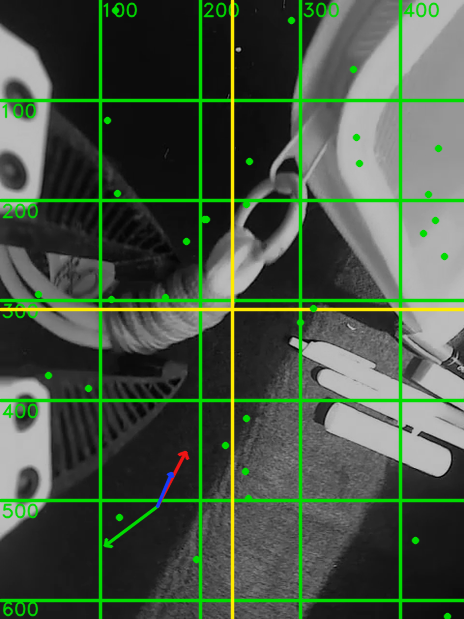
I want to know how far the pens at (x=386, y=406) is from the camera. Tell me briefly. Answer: Close to 29.2 cm.
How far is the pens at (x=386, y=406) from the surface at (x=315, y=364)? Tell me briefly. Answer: Approximately 5.4 cm.
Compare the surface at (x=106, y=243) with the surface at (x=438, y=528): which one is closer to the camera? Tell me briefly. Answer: Looks like the surface at (x=106, y=243).
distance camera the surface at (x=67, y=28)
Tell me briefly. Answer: Estimated at 25.8 cm.
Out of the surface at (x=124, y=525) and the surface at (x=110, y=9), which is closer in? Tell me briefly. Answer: Closer: the surface at (x=110, y=9)
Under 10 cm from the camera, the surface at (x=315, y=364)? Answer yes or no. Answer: No.
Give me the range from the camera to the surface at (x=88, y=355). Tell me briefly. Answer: It's 28.6 cm away.
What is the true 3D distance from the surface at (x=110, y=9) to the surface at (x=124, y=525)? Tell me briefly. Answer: ~33.1 cm
